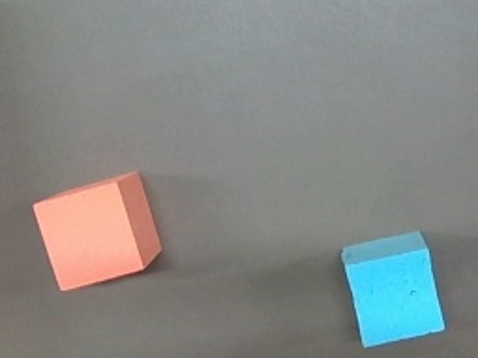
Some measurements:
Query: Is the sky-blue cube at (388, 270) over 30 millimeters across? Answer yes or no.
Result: Yes.
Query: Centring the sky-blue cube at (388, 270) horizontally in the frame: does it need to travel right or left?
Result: Left.
